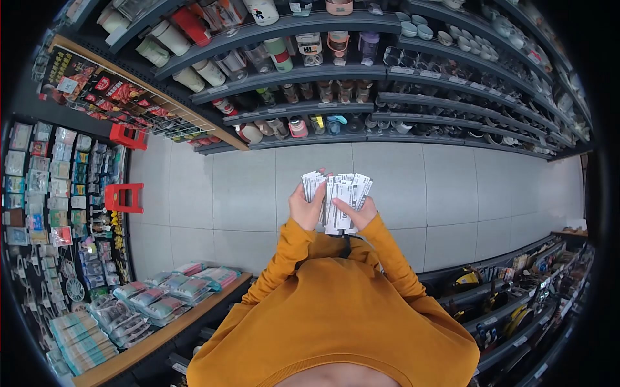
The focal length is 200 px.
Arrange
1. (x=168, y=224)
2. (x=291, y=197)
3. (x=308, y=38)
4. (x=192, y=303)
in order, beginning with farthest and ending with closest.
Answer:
(x=168, y=224), (x=192, y=303), (x=308, y=38), (x=291, y=197)

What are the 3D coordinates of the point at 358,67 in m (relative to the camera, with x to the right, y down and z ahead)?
(0.235, -0.518, 0.638)

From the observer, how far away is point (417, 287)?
361mm

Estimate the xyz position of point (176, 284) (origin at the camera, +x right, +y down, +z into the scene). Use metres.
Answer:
(-0.755, 0.538, 0.967)

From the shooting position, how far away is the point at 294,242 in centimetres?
37.8

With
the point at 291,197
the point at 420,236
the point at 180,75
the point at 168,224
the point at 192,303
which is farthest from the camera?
the point at 168,224

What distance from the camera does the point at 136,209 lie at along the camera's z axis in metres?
1.80

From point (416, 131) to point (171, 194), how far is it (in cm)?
228.7

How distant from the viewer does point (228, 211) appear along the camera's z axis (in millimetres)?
1641

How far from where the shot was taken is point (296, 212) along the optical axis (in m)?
0.38

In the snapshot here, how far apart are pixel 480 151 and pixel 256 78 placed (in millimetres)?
1937

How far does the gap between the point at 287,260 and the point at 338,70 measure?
71.8cm

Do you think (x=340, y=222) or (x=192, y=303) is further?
(x=192, y=303)

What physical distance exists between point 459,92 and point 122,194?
10.668 ft

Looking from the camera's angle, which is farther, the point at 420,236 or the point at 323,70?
the point at 420,236

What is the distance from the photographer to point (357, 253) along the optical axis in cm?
54.5

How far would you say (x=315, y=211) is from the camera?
1.251 feet

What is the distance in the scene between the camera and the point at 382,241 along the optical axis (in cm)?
37.3

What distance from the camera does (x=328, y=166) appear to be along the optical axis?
1545 mm

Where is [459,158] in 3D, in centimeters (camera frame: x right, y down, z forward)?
(140.1, -34.4, 127.8)

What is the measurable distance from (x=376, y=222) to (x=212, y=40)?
72.9 centimetres

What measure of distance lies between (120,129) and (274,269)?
248.1 cm

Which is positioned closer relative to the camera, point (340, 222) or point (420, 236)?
point (340, 222)
